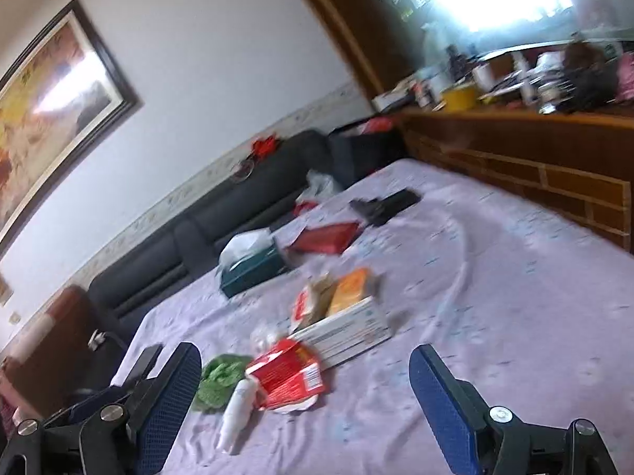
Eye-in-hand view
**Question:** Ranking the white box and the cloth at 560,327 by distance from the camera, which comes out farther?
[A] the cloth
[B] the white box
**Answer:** [B] the white box

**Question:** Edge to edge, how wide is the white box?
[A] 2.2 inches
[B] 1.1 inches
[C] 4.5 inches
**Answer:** [A] 2.2 inches

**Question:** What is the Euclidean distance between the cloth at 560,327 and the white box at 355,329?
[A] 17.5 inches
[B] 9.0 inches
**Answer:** [B] 9.0 inches

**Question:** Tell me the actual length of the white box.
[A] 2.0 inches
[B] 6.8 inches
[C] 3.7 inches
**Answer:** [C] 3.7 inches

